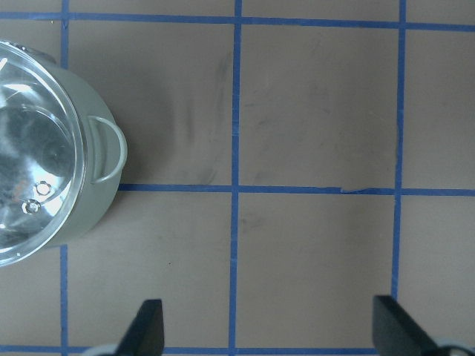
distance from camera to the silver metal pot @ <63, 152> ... 448 mm.
